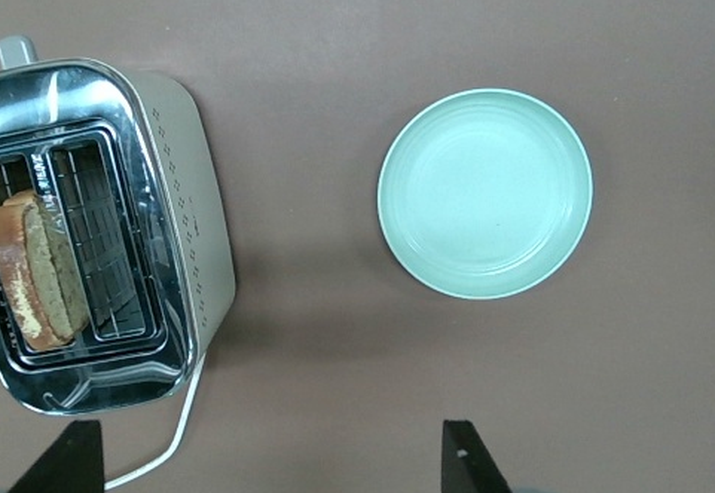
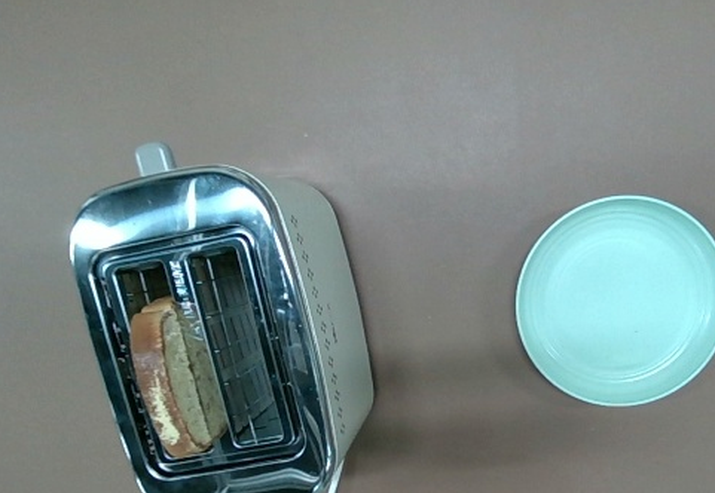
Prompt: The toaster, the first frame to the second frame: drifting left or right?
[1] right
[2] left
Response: 1

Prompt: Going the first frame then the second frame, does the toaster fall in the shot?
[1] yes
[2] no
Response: 1

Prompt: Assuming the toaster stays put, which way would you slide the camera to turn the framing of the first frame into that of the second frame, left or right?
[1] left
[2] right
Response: 1

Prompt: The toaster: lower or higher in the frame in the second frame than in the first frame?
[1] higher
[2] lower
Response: 2

